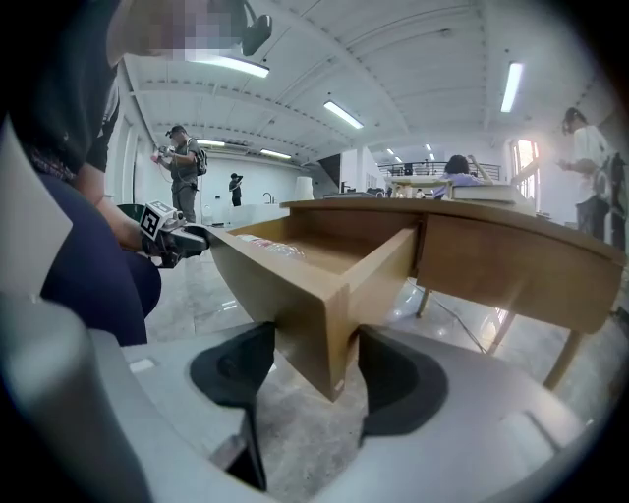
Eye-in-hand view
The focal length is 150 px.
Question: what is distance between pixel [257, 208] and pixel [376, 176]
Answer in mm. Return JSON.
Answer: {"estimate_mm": 6002}

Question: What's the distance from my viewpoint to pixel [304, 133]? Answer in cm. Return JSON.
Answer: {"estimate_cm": 377.6}

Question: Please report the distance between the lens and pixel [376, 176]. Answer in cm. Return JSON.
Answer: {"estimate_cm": 609.4}

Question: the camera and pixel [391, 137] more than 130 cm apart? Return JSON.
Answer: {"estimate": true}

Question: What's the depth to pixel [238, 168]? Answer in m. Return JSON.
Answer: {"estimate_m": 4.720}

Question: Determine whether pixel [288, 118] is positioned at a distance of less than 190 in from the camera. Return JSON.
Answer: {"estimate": true}

